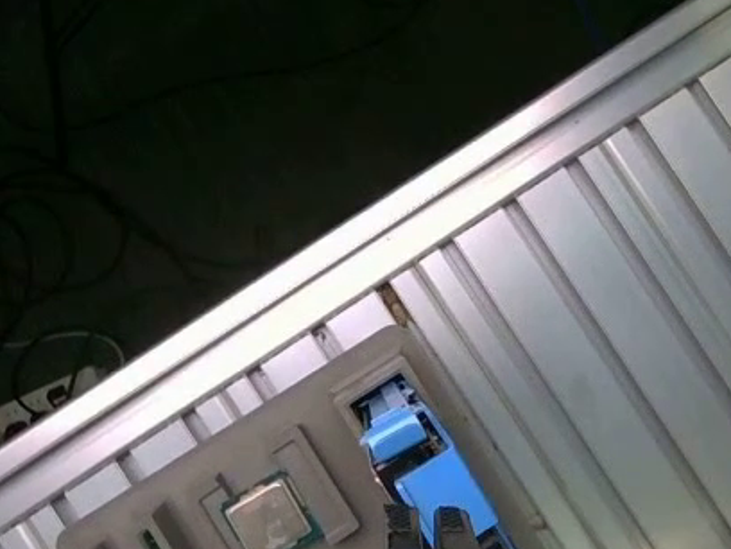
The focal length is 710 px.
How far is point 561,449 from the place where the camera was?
367 mm

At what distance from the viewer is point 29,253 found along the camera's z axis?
1.207 metres

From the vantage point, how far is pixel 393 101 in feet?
3.983

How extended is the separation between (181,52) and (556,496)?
1.064 meters

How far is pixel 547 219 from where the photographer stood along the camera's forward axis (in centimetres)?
37.1

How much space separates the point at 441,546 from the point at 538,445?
0.243m

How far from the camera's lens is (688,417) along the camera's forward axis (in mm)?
368

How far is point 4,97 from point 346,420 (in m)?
1.138

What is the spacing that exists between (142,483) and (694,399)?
288 mm

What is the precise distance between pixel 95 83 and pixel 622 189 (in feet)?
3.501

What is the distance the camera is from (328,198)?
1.205 metres

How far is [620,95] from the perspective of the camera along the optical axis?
37.3 centimetres

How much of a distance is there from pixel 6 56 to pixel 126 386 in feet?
3.507

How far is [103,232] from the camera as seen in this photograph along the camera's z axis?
1.205 metres

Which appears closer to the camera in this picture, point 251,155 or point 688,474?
point 688,474

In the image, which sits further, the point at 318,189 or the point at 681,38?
the point at 318,189

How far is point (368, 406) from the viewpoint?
1.065 feet

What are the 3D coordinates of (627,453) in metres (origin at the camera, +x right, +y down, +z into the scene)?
(0.137, 0.093, 0.367)

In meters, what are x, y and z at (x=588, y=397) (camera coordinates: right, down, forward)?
(0.117, 0.064, 0.368)

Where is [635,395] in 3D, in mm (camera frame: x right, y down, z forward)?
(142, 64, 370)

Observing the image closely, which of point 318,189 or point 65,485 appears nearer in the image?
point 65,485
